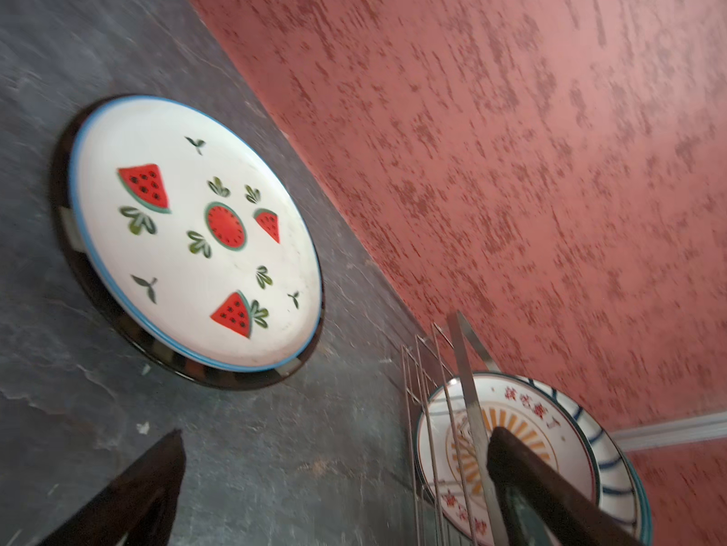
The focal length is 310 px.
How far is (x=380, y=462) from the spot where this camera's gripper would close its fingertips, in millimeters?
275

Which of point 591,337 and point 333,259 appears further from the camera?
point 591,337

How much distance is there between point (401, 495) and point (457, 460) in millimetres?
76

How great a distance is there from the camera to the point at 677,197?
480 millimetres

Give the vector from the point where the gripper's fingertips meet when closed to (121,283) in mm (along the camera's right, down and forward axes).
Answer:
(-112, -45, 50)

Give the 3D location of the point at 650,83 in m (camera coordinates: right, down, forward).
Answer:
(0.349, -0.217, 0.408)

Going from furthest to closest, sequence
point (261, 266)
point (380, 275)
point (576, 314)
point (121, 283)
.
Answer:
point (576, 314) → point (380, 275) → point (261, 266) → point (121, 283)

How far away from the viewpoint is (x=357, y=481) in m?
0.286

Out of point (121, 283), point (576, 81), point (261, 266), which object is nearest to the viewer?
point (121, 283)

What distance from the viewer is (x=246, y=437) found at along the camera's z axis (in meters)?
0.205

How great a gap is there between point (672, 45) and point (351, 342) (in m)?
0.492

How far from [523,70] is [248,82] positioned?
375 millimetres

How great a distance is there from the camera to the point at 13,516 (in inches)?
4.20

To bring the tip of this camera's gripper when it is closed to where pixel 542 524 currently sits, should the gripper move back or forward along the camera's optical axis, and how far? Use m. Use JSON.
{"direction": "back", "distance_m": 0.017}

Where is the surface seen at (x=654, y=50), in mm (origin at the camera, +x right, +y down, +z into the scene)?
(338, -243, 390)

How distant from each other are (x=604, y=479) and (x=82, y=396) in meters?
0.466

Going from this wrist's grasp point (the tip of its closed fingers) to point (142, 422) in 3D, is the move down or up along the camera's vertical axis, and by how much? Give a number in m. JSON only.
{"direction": "down", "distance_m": 0.025}

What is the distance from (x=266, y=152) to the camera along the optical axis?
382mm

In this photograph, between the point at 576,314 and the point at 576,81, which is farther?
the point at 576,314

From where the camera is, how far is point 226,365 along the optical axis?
179 millimetres

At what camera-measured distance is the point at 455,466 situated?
1.192ft

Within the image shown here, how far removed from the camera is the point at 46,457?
120mm

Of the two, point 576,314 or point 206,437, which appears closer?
point 206,437

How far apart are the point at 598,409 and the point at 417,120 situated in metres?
0.764

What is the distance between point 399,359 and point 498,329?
0.924ft

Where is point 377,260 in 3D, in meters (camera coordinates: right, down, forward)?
(0.023, -0.023, 0.592)

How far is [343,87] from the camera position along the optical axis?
435 millimetres
